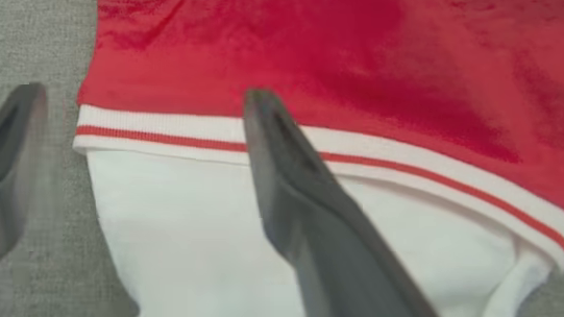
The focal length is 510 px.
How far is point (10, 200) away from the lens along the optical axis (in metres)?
0.076

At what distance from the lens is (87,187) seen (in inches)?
6.49

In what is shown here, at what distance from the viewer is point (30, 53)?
0.183 metres

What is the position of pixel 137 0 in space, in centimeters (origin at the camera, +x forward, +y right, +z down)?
(18.9, -5.5, -6.2)

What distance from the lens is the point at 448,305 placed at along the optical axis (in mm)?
164

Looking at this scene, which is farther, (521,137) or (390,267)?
(521,137)

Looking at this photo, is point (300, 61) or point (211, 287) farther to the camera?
point (300, 61)

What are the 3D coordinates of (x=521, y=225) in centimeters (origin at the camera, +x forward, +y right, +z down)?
(17.6, 6.7, 1.8)

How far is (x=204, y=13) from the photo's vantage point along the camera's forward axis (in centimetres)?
19.1

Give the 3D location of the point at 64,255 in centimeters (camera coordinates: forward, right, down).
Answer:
(15.4, -6.7, 3.2)

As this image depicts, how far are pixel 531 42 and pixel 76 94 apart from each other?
0.494 ft

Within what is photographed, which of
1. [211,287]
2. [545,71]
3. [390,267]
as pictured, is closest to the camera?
[390,267]

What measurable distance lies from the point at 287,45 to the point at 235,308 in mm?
96

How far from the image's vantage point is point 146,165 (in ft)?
0.550

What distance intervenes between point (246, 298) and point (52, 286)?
0.058m

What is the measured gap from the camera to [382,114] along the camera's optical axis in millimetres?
189

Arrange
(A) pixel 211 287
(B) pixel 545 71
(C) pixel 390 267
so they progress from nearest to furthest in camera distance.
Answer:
(C) pixel 390 267
(A) pixel 211 287
(B) pixel 545 71

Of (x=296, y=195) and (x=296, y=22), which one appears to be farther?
(x=296, y=22)

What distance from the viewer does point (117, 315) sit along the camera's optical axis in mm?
153

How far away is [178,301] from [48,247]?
46 mm

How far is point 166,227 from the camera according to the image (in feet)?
0.518
